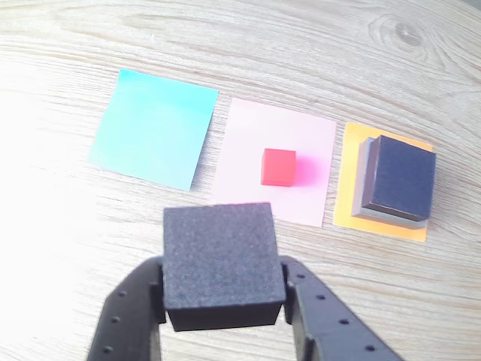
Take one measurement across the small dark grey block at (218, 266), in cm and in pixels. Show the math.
Physical size ≈ 3.8 cm
Endpoints: (164, 270), (279, 263)
Size in the image = √((279 - 164)² + (270 - 263)²) = 115 px
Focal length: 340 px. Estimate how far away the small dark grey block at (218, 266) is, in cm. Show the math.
Distance from the camera = focal length × physical size / size in the image = 340 × 3.8 / 115 = 11.2 cm
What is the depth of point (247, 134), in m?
0.329
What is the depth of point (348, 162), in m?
0.323
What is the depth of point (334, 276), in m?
0.294
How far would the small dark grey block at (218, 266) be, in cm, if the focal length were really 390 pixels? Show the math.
Distance from the camera = focal length × physical size / size in the image = 390 × 3.8 / 115 = 12.9 cm
